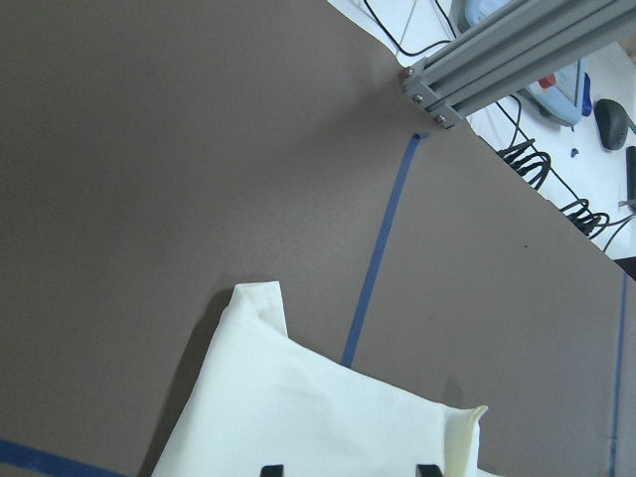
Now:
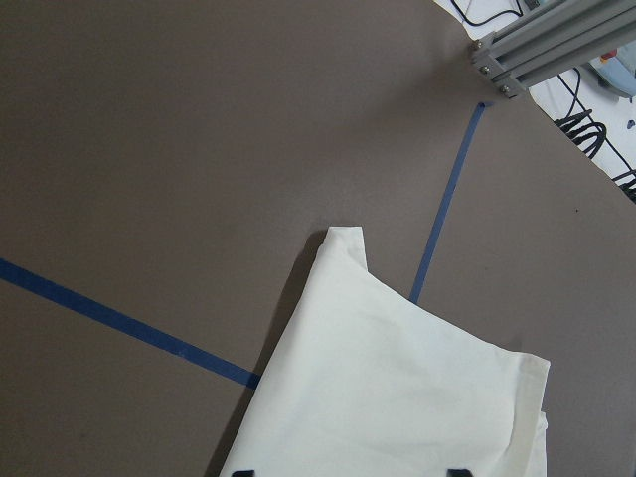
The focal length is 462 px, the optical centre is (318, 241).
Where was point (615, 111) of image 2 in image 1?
[558, 140]
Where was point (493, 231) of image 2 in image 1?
[436, 275]
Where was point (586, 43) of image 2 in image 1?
[523, 66]
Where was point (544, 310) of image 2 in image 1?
[497, 360]
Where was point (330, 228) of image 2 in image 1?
[237, 286]
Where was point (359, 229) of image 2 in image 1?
[275, 284]
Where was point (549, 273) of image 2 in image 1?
[500, 318]
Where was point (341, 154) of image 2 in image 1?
[252, 196]
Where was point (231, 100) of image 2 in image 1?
[106, 136]
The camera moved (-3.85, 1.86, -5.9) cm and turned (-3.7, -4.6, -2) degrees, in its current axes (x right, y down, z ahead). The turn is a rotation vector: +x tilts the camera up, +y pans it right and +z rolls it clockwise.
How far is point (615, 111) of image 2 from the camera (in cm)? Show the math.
Match in image 1: (558, 140)
Lens distortion: small
Without the rotation = (558, 140) rotated by (3.7, 4.6, 2) degrees = (616, 112)
Disparity in x = 616 − 615 = 1 px, too small to triangulate
Estimated depth ≈ 79.1 cm
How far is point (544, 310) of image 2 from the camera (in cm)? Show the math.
Match in image 1: (497, 360)
Lens distortion: small
Without the rotation = (497, 360) rotated by (3.7, 4.6, 2) degrees = (534, 339)
Disparity in y = 339 − 310 = 29 px
Pixels from centre = 339 − 241 = 98 px
Depth = (focal length × move down − pixels from centre × move ahead) / disparity = (462 × 1.86 − 98 × (-5.9)) / 29 = (859.32 − (-578.2)) / 29 = 1437.52 / 29 = 49.6 cm
